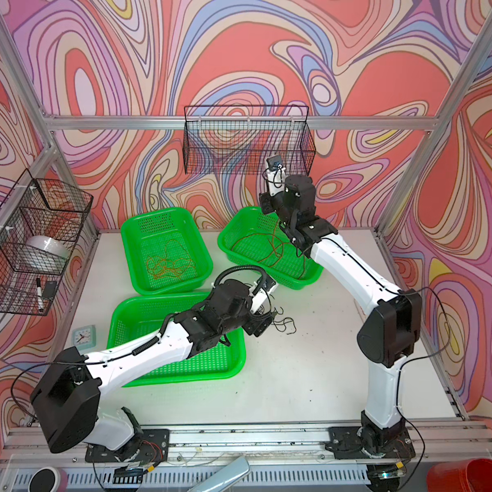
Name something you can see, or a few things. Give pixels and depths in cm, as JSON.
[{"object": "orange cable", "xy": [176, 261], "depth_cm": 111.7}, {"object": "silver metal bar", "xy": [230, 474], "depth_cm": 66.3}, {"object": "red bucket", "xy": [468, 473], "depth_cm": 59.0}]
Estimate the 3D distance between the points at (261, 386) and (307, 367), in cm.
15.1
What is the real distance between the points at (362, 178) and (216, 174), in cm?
54.4
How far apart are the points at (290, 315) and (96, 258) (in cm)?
75.1
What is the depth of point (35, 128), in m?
0.901
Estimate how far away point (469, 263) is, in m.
0.825
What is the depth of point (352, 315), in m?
0.994
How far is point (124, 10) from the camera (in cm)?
73.9
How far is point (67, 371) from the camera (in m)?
0.467
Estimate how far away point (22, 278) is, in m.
0.761
